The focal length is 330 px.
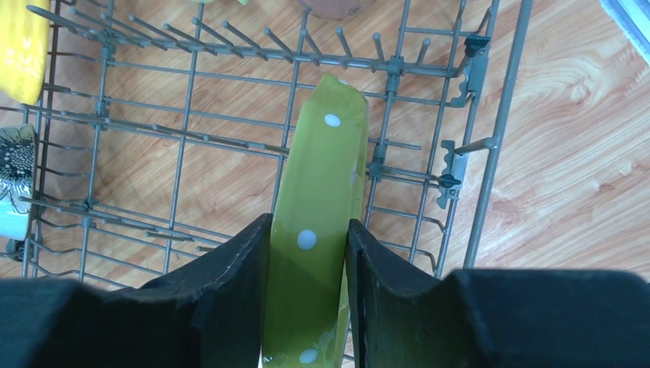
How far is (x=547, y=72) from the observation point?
0.29m

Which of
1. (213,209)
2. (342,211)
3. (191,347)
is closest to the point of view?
(191,347)

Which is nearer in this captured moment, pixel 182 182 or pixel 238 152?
pixel 238 152

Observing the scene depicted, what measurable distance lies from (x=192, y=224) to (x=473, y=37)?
327 mm

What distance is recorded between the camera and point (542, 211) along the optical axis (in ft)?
0.95

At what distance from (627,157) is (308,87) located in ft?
0.93

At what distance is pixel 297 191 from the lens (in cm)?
13.5

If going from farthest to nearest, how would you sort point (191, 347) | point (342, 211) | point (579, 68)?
point (579, 68), point (342, 211), point (191, 347)

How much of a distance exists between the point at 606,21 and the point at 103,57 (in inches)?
19.03

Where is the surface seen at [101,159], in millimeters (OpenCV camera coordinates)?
(-271, -28, 402)

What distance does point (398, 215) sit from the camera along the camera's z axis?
0.32 meters

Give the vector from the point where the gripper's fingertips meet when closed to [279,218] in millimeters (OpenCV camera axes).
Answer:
(-11, -3, -18)

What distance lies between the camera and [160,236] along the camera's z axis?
0.34 m

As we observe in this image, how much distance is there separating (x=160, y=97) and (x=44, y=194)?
19.9cm

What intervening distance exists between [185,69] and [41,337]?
38.7cm

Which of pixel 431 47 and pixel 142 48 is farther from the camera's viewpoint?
pixel 142 48

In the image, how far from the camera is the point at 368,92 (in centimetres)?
31.8

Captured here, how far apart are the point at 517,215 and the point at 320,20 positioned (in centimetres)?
26.5

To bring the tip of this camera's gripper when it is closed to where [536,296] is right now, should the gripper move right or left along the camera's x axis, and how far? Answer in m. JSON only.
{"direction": "right", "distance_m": 0.028}

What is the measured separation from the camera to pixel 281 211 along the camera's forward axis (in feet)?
0.43

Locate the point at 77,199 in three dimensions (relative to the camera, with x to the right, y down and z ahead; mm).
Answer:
(-304, 22, 406)

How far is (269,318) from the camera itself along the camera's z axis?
121mm

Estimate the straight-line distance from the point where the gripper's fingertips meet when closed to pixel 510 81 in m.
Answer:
0.11

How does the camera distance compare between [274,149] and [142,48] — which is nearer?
[274,149]

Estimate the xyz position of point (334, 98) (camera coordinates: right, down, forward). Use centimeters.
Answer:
(0.6, -4.0, 15.6)

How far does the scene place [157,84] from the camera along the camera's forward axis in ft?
1.24

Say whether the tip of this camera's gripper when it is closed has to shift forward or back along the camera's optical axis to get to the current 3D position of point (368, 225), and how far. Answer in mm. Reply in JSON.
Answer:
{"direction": "forward", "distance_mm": 172}
